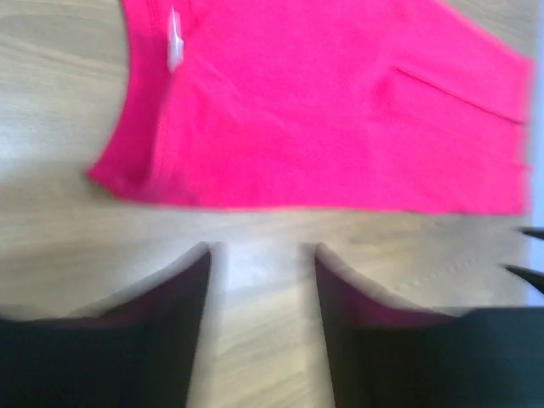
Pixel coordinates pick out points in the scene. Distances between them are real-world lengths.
distance point (6,255) to point (104,135) ... 80 mm
point (377,133) observed depth ... 329 mm
depth at point (126,36) ... 194 mm
camera depth of point (414,206) ... 382 mm
measured depth of point (3,149) ... 165 mm
